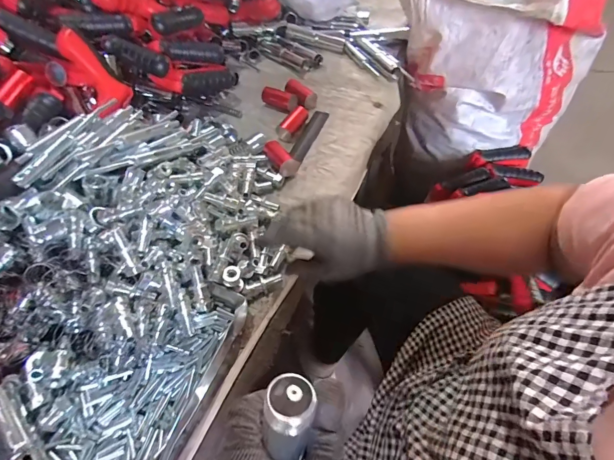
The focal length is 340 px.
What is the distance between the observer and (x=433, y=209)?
0.371 meters

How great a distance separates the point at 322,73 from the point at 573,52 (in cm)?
47.5

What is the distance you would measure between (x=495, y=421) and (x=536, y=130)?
0.720 m

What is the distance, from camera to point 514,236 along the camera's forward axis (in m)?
0.360

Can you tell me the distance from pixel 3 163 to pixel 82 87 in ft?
0.633

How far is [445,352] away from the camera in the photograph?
0.504m

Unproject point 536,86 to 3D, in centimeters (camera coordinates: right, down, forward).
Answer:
(42.4, -26.6, 63.0)

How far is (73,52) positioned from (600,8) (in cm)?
75.1

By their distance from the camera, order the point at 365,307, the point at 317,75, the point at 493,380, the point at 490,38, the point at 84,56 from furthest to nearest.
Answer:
the point at 365,307 > the point at 317,75 > the point at 490,38 > the point at 84,56 > the point at 493,380

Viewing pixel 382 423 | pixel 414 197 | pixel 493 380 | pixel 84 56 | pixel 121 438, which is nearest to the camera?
pixel 493 380

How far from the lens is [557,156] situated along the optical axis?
157.5 centimetres

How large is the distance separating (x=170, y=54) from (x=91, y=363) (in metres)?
0.480

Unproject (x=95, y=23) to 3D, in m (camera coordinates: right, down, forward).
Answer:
(-0.328, -0.321, 0.528)

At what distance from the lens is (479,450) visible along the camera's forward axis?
224 mm

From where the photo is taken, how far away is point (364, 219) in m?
0.352

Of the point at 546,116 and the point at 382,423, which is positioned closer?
the point at 382,423

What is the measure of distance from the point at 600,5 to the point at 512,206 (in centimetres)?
36.9

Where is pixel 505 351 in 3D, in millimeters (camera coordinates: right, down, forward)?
(142, 87, 243)

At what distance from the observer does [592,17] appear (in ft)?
1.586

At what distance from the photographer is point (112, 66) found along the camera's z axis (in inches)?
20.66

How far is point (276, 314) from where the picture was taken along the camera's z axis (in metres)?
0.400

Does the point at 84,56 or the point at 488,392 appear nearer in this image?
the point at 488,392

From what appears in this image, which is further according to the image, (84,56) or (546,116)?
(546,116)
